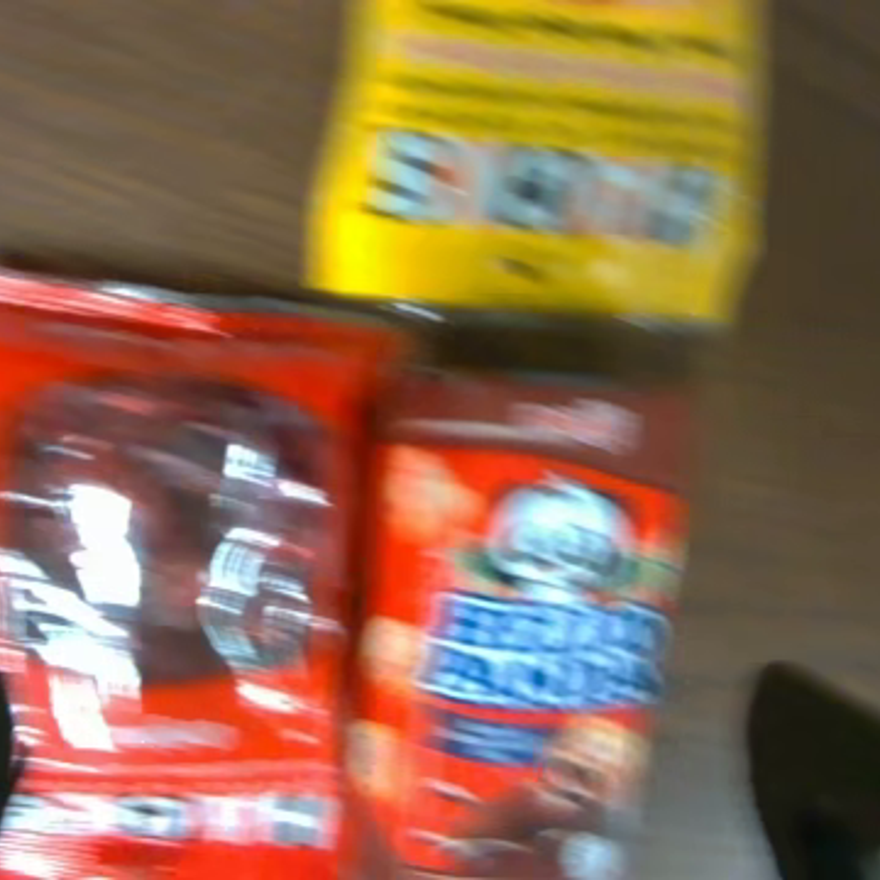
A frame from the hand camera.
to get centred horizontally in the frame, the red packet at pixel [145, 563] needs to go right.
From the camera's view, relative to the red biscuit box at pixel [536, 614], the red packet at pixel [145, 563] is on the left.
